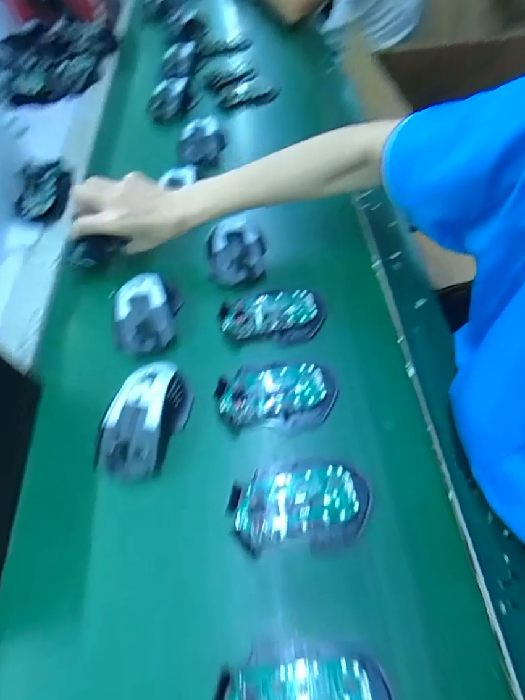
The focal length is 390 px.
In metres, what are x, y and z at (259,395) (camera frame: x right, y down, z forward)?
(-0.003, 0.045, 0.383)

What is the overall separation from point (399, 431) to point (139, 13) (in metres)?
1.096

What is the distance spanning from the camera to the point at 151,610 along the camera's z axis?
0.406 metres

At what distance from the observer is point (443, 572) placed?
12.59 inches

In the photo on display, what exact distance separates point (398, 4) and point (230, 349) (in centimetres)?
91.7

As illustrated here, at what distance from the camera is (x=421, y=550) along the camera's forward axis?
32.4cm

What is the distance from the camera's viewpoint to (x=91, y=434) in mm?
471

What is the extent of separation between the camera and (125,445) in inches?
13.75

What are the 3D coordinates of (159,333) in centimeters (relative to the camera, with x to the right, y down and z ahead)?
(-11.0, -1.8, 42.3)

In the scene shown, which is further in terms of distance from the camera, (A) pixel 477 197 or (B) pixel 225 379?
(B) pixel 225 379

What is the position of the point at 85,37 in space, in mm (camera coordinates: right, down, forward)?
(-366, -646, 816)

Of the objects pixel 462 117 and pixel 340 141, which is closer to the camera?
pixel 462 117

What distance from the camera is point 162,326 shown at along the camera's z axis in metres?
0.424

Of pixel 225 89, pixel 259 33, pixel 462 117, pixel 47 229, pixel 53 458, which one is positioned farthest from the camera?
pixel 259 33

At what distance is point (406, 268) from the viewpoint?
1.554 feet

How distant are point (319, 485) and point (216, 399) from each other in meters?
0.128

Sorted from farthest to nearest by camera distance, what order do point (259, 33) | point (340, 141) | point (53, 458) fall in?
1. point (259, 33)
2. point (53, 458)
3. point (340, 141)

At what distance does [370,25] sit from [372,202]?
2.076 ft

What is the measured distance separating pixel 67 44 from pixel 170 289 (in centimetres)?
73.4

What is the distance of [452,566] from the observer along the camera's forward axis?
0.320 m

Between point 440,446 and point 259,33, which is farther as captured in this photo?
point 259,33

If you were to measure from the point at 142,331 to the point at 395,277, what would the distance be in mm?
297

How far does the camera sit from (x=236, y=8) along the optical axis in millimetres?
951
